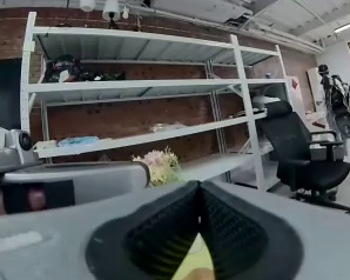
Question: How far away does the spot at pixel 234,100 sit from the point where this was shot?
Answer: 8.9 feet

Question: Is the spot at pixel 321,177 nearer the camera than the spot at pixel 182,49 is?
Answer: yep

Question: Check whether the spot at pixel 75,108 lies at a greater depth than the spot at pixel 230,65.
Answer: nope

